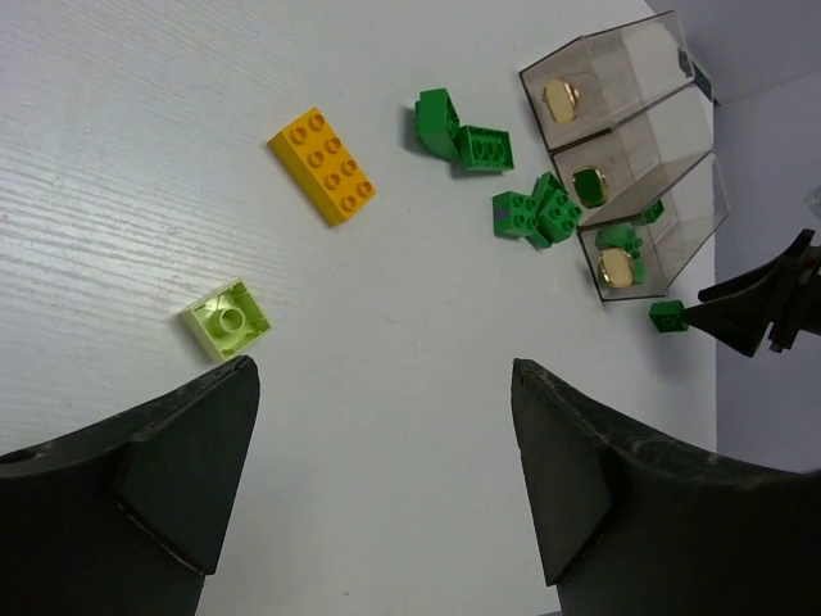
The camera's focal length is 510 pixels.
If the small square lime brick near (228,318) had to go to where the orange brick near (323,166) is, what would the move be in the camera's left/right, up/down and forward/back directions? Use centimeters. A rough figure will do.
4 right, 9 up, 4 forward
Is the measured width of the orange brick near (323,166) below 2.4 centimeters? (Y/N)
N.
